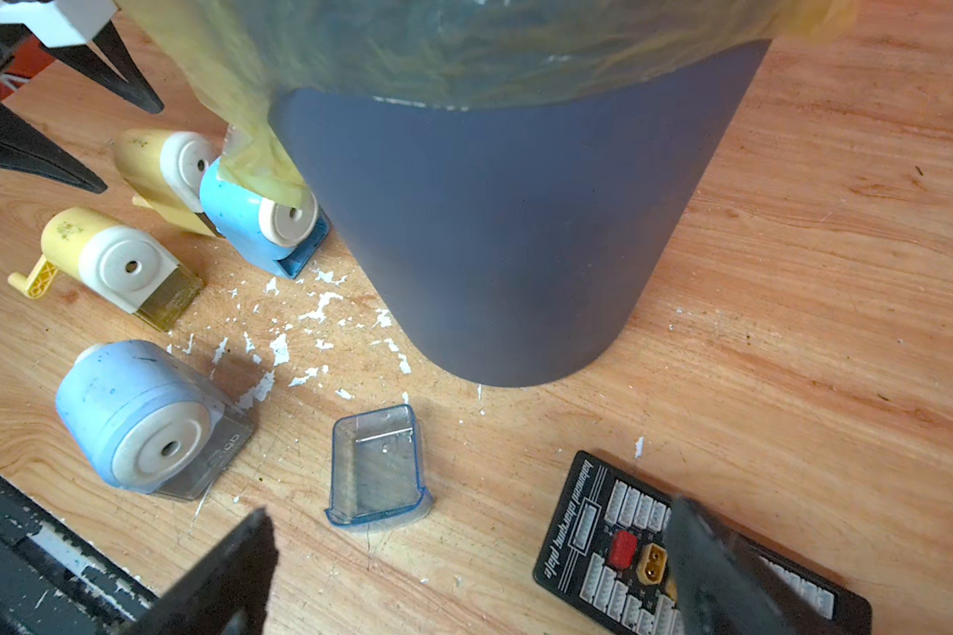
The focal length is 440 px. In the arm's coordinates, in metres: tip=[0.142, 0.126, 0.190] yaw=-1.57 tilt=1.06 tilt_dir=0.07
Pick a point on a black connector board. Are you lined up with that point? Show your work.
Black connector board: at (606, 538)
Where the gripper would land, going straight down: (514, 566)
Error right in the image ≈ 0.049 m
Error up in the image ≈ 0.011 m
Image right, in the arm's axes = (cos(yaw), sin(yaw)) = (cos(-1.57), sin(-1.57)) = (0.001, -1.000)
Image up, in the arm's axes = (-sin(yaw), cos(yaw)) = (1.000, 0.001)
Move = error right × image right + error up × image up = 0.049 × (0.001, -1.000) + 0.011 × (1.000, 0.001) = (0.011, -0.049) m
Target = tip + move = (0.142, 0.126) + (0.011, -0.049) = (0.153, 0.077) m
Distance to move = √(0.011² + (-0.049)²) = 0.050 m
Lined up (within 0.02 m)? 0.050 ≥ 0.02, so no
